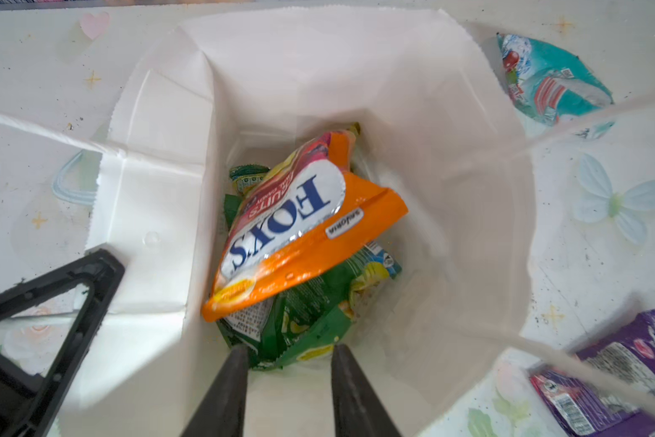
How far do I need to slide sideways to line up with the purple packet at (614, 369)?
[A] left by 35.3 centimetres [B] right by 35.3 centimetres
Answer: [B] right by 35.3 centimetres
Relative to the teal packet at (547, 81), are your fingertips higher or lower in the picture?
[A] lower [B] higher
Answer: [A] lower
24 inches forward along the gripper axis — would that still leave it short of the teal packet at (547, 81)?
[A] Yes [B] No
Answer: [B] No
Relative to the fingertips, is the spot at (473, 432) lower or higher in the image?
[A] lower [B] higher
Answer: [A] lower
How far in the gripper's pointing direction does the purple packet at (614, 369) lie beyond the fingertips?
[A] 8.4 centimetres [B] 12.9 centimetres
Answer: [B] 12.9 centimetres
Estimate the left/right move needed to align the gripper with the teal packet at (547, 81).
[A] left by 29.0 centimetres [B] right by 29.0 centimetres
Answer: [B] right by 29.0 centimetres
